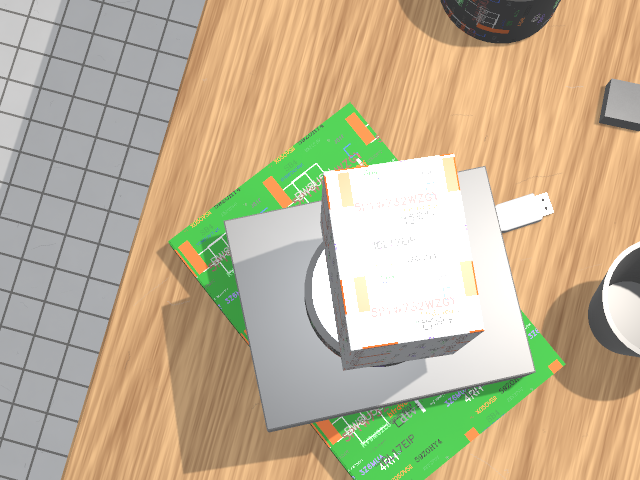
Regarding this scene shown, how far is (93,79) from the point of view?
5.475 feet

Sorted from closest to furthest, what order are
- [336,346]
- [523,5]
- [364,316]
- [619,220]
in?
1. [364,316]
2. [336,346]
3. [523,5]
4. [619,220]

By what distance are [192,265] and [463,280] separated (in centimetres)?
25.5

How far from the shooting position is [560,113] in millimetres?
851

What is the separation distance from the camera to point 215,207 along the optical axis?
812 millimetres

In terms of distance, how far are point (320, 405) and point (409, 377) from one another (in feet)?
0.180

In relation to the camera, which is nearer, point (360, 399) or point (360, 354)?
point (360, 354)

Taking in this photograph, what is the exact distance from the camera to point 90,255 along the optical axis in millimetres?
1629

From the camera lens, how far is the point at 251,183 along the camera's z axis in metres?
0.815

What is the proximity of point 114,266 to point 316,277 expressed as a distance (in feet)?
3.065

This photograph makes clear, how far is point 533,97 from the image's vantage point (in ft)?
2.797

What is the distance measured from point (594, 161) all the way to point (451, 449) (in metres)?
0.214

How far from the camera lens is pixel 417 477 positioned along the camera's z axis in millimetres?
785

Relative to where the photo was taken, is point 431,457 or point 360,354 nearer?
point 360,354

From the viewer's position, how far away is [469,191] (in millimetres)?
775

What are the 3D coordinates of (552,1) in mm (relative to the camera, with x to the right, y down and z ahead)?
(144, -148, 795)

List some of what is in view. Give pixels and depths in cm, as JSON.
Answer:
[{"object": "box", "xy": [399, 261], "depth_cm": 59.9}]

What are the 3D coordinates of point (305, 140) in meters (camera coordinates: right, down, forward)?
(-0.009, -0.064, 0.821)
